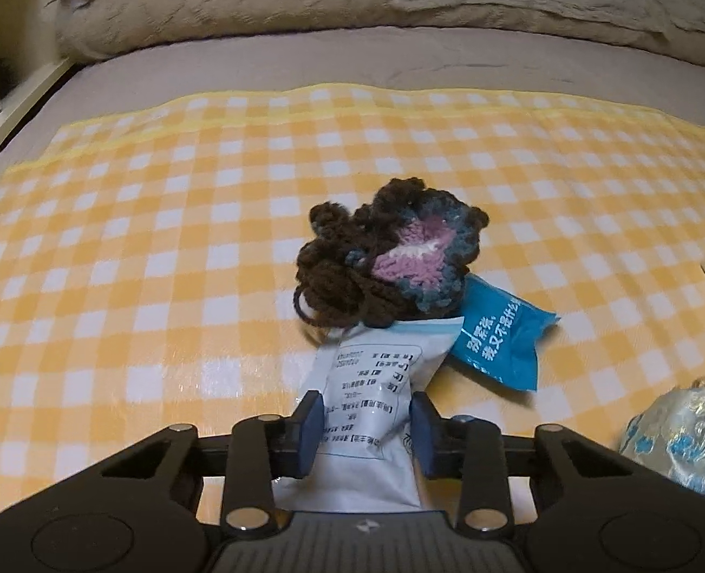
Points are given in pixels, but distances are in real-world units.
How far does the point at (80, 23) sit from the point at (571, 253)? Reply in plain English.
The distance separating the point at (571, 253) and the point at (80, 23) is roughly 72.1 cm.

How far apart are the point at (420, 337) and the point at (508, 227) in real space, point to point? Reply in plain English.
A string stretched from the point at (420, 337) to the point at (508, 227) would measure 13.6 cm.

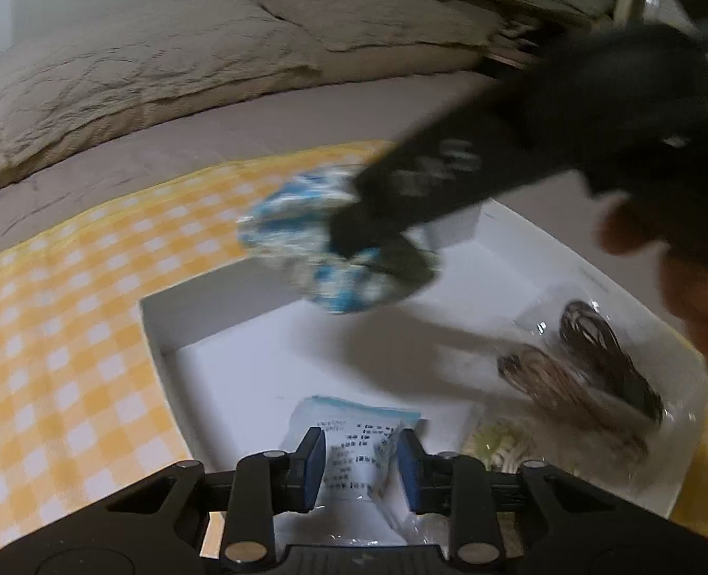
How far does the point at (519, 312) sit from the point at (494, 277)? Reply in plain English.
The distance separating the point at (494, 277) and the point at (519, 312) is roughly 4.5 cm.

How far apart are the point at (515, 369) and the point at (430, 36) in real space, point to point? Reply in plain English.
A string stretched from the point at (515, 369) to the point at (430, 36) would measure 114.0 cm.

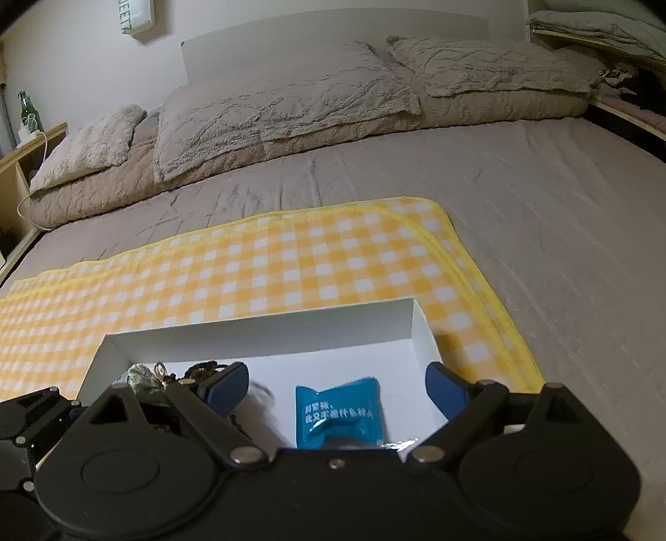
How far does the point at (451, 432) sit from the point at (385, 287)? Reply in plain English.
The distance separating the point at (385, 287) and the point at (451, 432) is roughly 27.0 cm.

How far apart are the point at (274, 335) and the point at (270, 197) in real space, point to point? Reply in plain English.
A string stretched from the point at (274, 335) to the point at (270, 197) would measure 33.1 cm.

